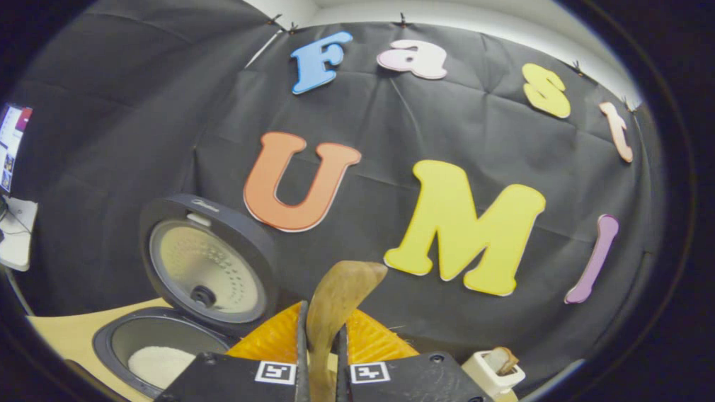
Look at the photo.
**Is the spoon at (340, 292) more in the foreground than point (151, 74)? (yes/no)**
yes

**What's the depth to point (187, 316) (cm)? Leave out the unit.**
31.7

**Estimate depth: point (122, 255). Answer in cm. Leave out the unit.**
45.6

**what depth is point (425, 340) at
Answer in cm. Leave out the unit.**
45.9

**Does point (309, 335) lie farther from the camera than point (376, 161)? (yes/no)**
no

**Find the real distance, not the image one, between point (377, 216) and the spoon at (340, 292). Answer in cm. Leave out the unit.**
46.6

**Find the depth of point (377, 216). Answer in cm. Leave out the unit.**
55.9

